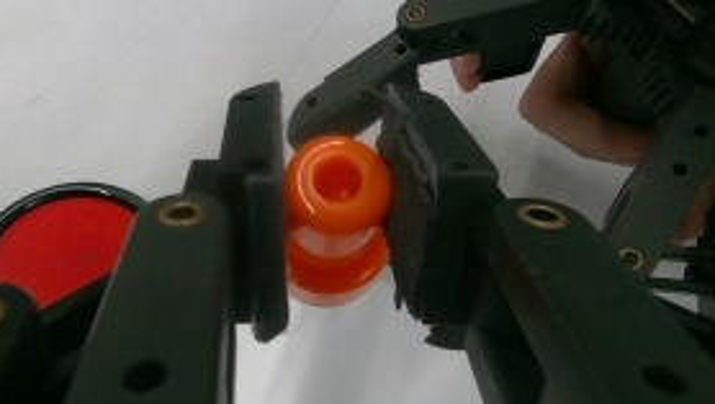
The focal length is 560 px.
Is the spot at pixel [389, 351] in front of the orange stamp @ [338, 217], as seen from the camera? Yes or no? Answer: No
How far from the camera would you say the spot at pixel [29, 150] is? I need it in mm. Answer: 207 mm
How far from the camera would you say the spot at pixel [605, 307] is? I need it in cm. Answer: 6.6 cm
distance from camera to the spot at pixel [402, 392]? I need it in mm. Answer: 194 mm
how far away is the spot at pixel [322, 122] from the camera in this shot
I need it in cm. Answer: 14.8 cm
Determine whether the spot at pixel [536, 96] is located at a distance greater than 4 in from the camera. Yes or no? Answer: Yes
